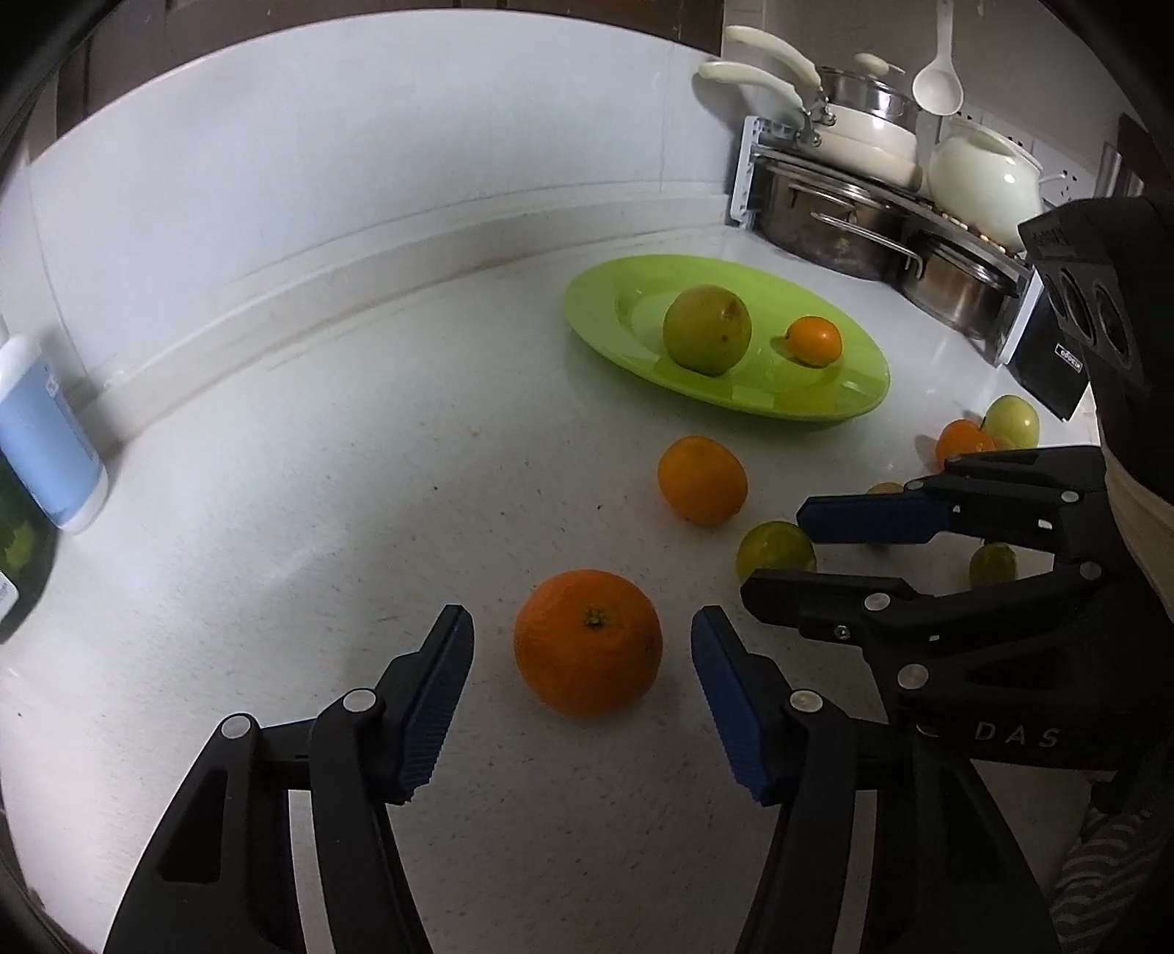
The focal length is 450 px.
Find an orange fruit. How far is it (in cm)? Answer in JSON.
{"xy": [588, 643], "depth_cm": 10.7}
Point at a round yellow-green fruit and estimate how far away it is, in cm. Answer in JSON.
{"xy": [706, 323], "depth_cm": 20.6}
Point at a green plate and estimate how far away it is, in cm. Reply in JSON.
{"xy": [617, 303], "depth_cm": 27.9}
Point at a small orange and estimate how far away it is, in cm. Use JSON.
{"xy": [813, 339], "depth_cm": 23.8}
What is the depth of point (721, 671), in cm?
9.2
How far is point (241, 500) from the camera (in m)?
0.17
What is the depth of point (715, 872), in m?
0.09
